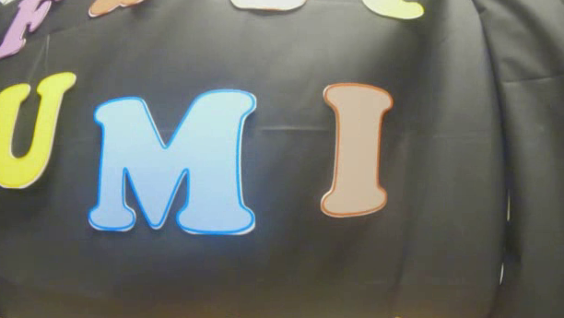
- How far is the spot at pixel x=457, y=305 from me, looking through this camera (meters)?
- 0.568 m, roughly.
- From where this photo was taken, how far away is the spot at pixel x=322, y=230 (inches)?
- Around 24.1 in.
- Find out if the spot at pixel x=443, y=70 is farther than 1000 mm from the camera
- Nope
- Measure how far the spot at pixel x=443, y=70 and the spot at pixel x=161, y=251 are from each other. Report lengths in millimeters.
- Around 883 mm, point to point.
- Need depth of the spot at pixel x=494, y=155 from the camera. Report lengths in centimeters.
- Estimated at 60.9 cm.
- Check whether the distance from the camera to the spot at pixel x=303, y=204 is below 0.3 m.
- Nope
